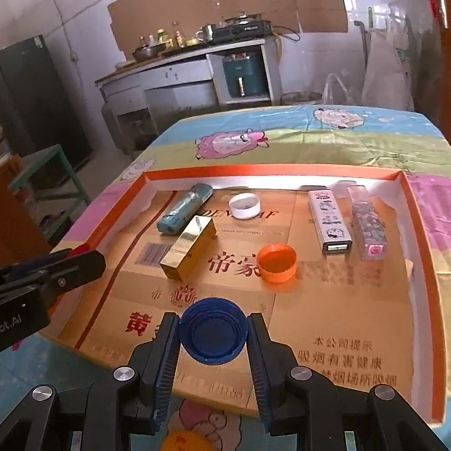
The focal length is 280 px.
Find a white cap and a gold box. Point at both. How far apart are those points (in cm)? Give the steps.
White cap: pixel (246, 203), depth ≈ 27.3 cm
Gold box: pixel (184, 254), depth ≈ 22.0 cm
Difference in the image plane ≈ 7.4 cm
Depth difference = 27.3 − 22.0 = 5.3 cm
Straight-line distance = √(difference in the image plane² + depth difference²) = √(7.4² + 5.3²) = 9.1 cm
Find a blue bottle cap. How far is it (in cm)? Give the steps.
Position in the image: (214, 325)
Opposite edges: (213, 297), (213, 364)
Apparent size = 364 − 297 = 67 px
True size ≈ 3.0 cm
Depth = focal length × true size ÷ apparent size = 280 × 3.0 ÷ 67 = 12.5 cm
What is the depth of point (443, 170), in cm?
25.5
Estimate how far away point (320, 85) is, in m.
1.57
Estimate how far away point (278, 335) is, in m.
0.17
